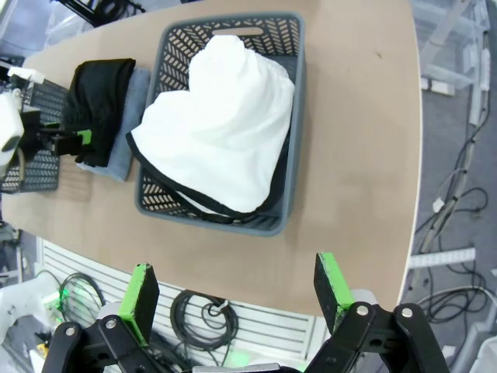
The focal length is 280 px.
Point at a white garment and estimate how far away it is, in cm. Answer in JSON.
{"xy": [213, 136], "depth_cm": 33.1}
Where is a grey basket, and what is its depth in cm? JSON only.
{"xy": [280, 42], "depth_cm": 40.8}
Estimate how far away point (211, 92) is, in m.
0.332
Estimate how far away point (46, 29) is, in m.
1.786
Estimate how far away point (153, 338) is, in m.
0.675
